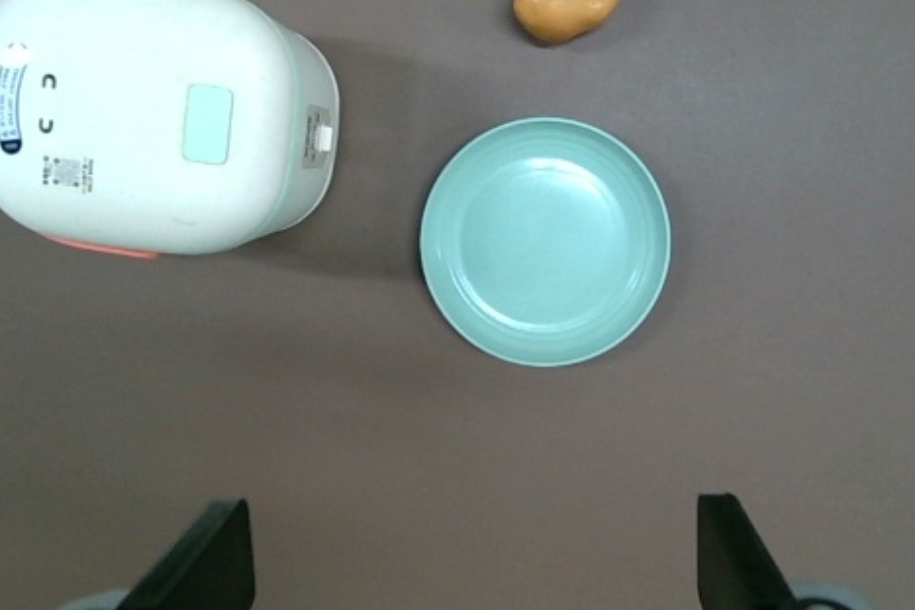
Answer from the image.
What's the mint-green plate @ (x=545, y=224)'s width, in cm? Approximately 19.7 centimetres.
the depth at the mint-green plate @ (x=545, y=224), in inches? Approximately 24.2 inches.
